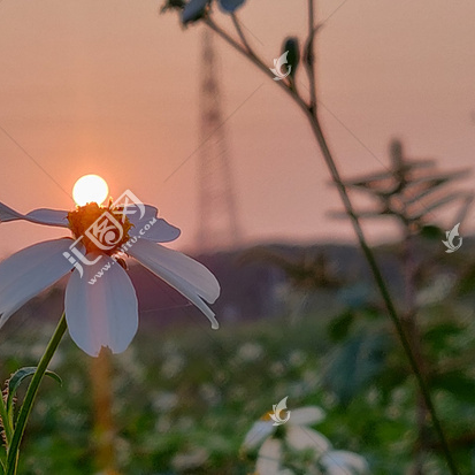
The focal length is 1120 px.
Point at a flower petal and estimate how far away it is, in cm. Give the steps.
Location: (179, 274)
Edges: (135, 240), (214, 300)
Size in the image = √((214 − 135)² + (300 − 240)²) = 99 px
Physical size ≈ 1.5 cm
Distance from the camera = focal length × physical size ÷ size in the image = 1120 × 1.5 ÷ 99 = 17.0 cm
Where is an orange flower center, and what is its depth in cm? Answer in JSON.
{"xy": [99, 228], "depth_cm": 16.9}
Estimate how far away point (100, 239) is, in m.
0.169
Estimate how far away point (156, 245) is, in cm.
17.4
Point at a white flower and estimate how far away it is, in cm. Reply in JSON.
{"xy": [93, 273], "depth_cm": 16.5}
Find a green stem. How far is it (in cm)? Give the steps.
Location: (355, 221)
Edges: (238, 24), (456, 473)
Size in the image = √((456 − 238)² + (473 − 24)²) = 499 px
Physical size ≈ 10.0 cm
Distance from the camera = focal length × physical size ÷ size in the image = 1120 × 10.0 ÷ 499 = 22.4 cm
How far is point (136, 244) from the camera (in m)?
0.173
